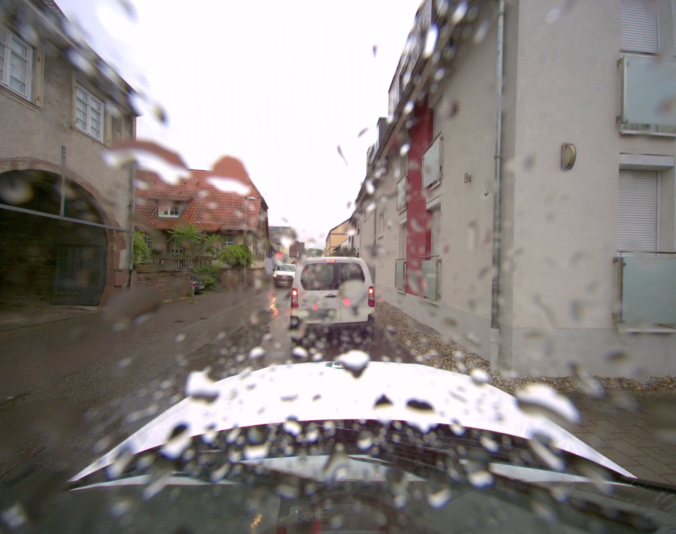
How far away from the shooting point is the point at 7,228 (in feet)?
26.3

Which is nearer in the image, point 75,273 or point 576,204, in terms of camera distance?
point 576,204

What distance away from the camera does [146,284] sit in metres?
9.61

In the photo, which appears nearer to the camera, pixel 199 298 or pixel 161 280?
pixel 161 280

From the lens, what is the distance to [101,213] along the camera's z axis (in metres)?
7.91

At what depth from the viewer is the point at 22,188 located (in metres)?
8.02

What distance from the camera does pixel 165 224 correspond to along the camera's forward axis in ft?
57.1

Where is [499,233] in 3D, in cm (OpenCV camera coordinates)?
(244, -49, 393)

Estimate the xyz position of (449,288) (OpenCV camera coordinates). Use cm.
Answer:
(233, 50, 553)

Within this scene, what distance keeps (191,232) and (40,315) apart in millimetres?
6374

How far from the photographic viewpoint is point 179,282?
1140cm

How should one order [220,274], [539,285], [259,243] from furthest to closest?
[259,243]
[220,274]
[539,285]

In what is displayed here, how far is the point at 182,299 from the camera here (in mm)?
11004

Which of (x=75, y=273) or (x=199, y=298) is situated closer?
(x=75, y=273)

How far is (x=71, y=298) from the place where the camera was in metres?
8.07

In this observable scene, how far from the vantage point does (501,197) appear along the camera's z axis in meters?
3.89

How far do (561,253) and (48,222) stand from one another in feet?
43.8

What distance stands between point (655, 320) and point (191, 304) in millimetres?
12428

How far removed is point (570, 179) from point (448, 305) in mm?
3074

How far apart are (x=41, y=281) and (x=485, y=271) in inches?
504

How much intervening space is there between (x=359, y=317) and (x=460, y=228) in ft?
8.86

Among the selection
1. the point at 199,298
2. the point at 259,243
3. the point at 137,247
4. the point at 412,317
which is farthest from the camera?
the point at 259,243

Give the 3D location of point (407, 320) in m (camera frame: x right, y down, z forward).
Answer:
(1.93, 1.62, 7.56)
